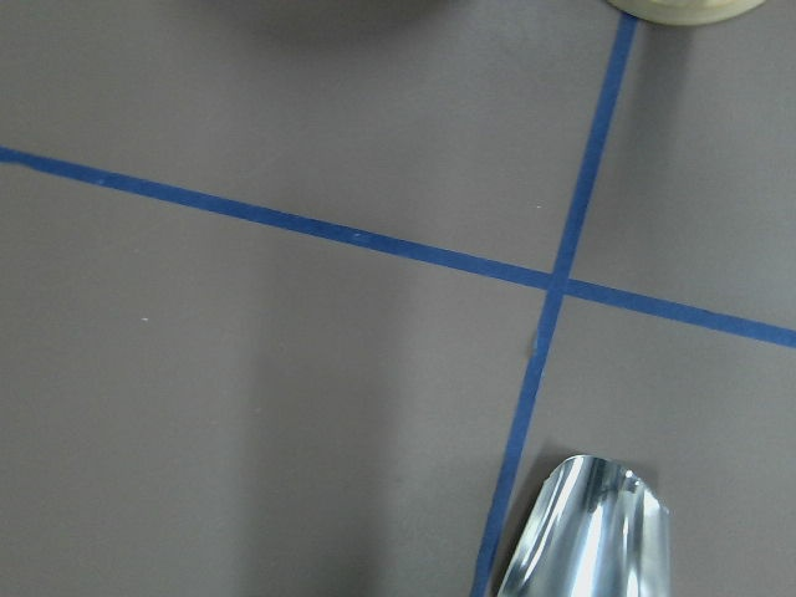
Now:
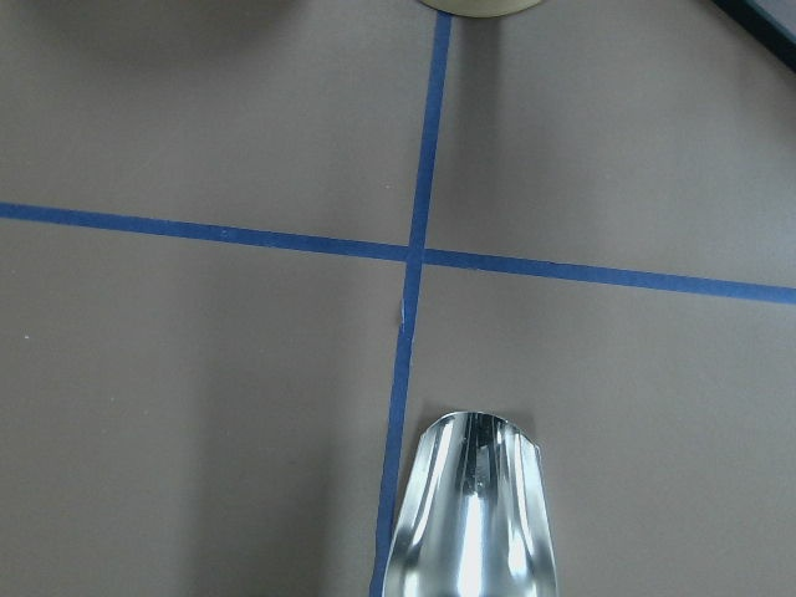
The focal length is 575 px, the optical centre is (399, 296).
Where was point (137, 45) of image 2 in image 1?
[283, 18]
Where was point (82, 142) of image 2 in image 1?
[216, 120]
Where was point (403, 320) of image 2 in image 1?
[535, 351]
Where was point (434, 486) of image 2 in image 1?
[551, 526]
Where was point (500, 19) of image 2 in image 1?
[694, 29]
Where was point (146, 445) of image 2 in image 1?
[256, 442]
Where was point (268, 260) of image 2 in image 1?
[399, 270]
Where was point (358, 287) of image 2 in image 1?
[491, 311]
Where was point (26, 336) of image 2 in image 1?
[145, 317]
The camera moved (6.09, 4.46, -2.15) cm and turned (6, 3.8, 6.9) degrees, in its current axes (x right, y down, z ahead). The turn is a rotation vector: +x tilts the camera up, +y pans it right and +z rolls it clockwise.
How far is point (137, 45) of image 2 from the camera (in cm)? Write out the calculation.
Same point in image 1: (283, 18)
Lens distortion: small
Corrected for the turn = (283, 18) rotated by (-6, -3.8, -6.9) degrees = (220, 102)
Parallax in x = 220 - 137 = 83 px
Pixels from centre = 220 - 399 = -179 px
Depth = (focal length × move right - pixels from centre × move ahead) / parallax = (575 × 6.09 - (-179) × (-2.15)) / 83 = (3501.75 - 384.85) / 83 = 3116.9 / 83 = 37.6 cm
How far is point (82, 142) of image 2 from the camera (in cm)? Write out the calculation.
Same point in image 1: (216, 120)
Lens distortion: small
Corrected for the turn = (216, 120) rotated by (-6, -3.8, -6.9) degrees = (162, 206)
Parallax in x = 162 - 82 = 80 px
Pixels from centre = 162 - 399 = -237 px
Depth = (focal length × move right - pixels from centre × move ahead) / parallax = (575 × 6.09 - (-237) × (-2.15)) / 80 = (3501.75 - 509.55) / 80 = 2992.2 / 80 = 37.4 cm
